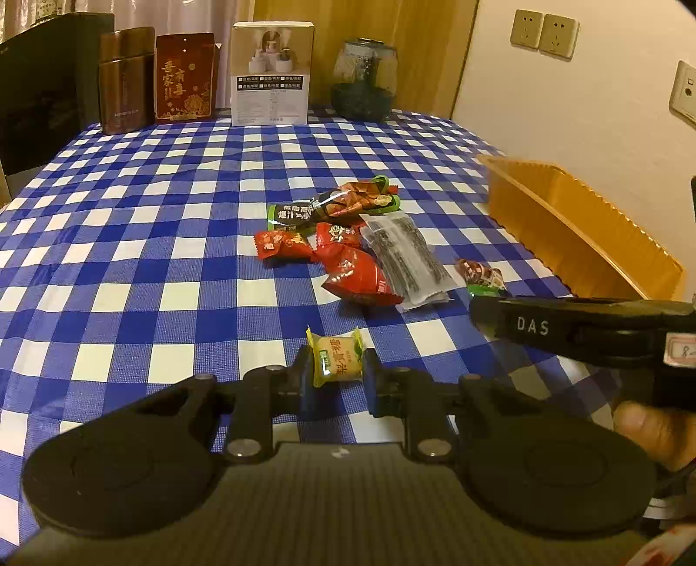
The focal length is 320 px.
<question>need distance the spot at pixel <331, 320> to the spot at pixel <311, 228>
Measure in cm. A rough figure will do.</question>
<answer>10cm</answer>
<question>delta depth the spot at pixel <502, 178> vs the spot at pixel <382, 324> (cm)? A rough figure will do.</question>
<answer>8cm</answer>
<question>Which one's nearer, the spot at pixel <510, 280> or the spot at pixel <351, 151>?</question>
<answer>The spot at pixel <510, 280></answer>
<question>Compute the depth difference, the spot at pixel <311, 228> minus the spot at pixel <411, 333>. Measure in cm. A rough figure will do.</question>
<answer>7cm</answer>
